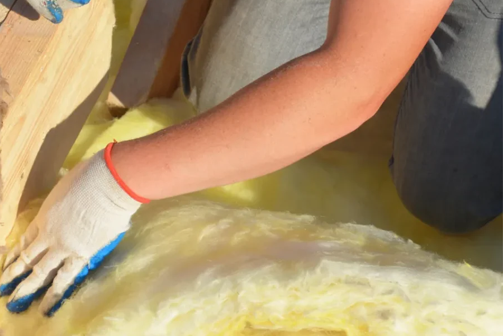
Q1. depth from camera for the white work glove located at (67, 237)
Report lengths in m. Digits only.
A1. 0.953

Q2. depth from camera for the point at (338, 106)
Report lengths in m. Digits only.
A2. 0.896

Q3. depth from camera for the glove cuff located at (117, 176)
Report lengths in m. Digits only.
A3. 0.938

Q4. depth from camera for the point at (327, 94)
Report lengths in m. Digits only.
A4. 0.887

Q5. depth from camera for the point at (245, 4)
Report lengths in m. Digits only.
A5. 1.213

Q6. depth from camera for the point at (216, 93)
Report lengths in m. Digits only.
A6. 1.237

